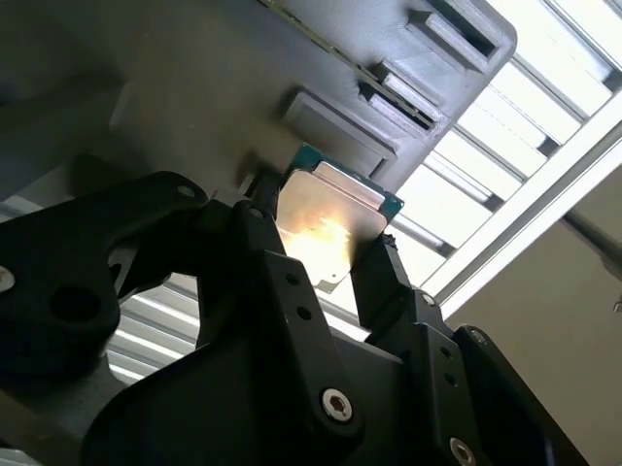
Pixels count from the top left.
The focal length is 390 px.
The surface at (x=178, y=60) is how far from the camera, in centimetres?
17.5 centimetres.
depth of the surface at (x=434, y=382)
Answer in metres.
0.080 metres.
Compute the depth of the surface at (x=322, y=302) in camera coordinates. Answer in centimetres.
26.0 centimetres.
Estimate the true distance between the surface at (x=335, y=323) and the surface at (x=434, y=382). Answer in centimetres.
19.6 centimetres.
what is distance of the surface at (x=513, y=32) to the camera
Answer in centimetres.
16.3 centimetres.
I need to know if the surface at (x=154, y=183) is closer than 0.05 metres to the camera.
No.
